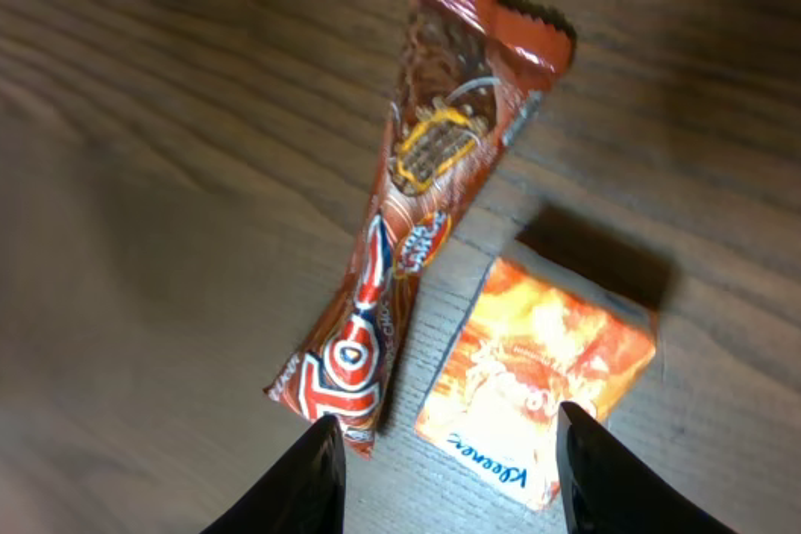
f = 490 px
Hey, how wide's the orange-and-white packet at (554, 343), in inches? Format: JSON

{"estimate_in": 2}

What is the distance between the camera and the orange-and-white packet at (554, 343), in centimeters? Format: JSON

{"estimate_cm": 14}

